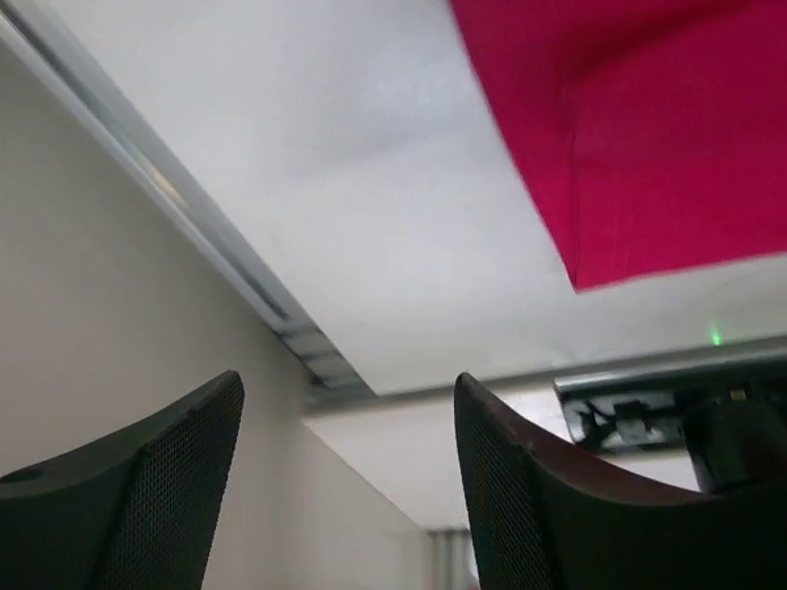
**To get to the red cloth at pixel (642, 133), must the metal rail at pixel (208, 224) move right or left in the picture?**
right

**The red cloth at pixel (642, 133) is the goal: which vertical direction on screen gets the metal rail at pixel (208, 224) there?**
up

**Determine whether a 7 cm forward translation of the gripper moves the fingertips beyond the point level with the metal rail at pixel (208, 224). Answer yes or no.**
No

